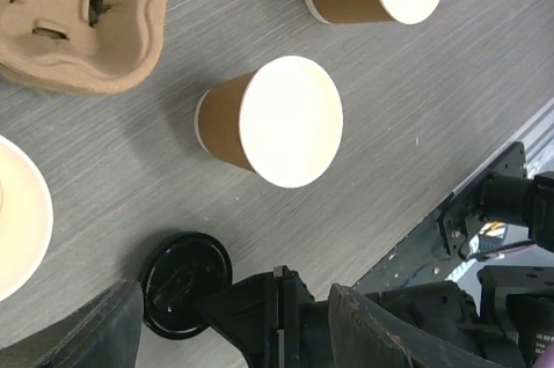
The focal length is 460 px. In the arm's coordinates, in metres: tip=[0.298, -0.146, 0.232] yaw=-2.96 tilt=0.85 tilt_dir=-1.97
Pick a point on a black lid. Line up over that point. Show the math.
Black lid: at (190, 266)
Going straight down, the gripper lands at: (74, 208)
Gap right in the image ≈ 0.086 m
Gap up in the image ≈ -0.054 m
Image right, in the arm's axes = (cos(yaw), sin(yaw)) = (cos(-2.96), sin(-2.96)) = (-0.984, -0.181)
Image up, in the arm's axes = (-sin(yaw), cos(yaw)) = (0.181, -0.984)
Move = gap right * image right + gap up * image up = 0.086 * (-0.984, -0.181) + (-0.054) * (0.181, -0.984) = (-0.094, 0.038) m
Goal = tip + move = (0.298, -0.146) + (-0.094, 0.038) = (0.204, -0.108) m
Length of the move = sqrt((-0.094)^2 + 0.038^2) = 0.101 m
Lined up to begin with (within 0.02 m)? 0.101 >= 0.02, so no
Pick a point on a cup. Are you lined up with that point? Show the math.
Cup: at (270, 122)
Going straight down, the gripper lands at: (74, 208)
Gap right in the image ≈ 0.108 m
Gap up in the image ≈ 0.061 m
Image right, in the arm's axes = (cos(yaw), sin(yaw)) = (cos(-2.96), sin(-2.96)) = (-0.984, -0.181)
Image up, in the arm's axes = (-sin(yaw), cos(yaw)) = (0.181, -0.984)
Move = gap right * image right + gap up * image up = 0.108 * (-0.984, -0.181) + 0.061 * (0.181, -0.984) = (-0.095, -0.080) m
Goal = tip + move = (0.298, -0.146) + (-0.095, -0.080) = (0.203, -0.226) m
Length of the move = sqrt((-0.095)^2 + (-0.080)^2) = 0.124 m
Lined up (within 0.02 m)? 0.124 >= 0.02, so no
